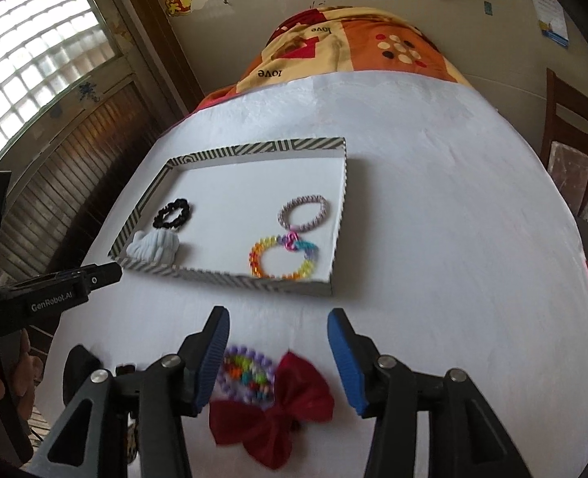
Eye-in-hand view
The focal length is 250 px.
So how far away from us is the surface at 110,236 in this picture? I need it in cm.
Depth: 38.5 centimetres.
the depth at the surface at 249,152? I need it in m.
Estimated at 0.387 metres.
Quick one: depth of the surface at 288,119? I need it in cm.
It's about 42.0 centimetres away.
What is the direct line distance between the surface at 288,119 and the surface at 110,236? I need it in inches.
approx 15.8 inches
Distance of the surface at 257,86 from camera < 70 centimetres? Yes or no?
yes
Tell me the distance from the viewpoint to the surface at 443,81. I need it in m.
0.370 metres or so.
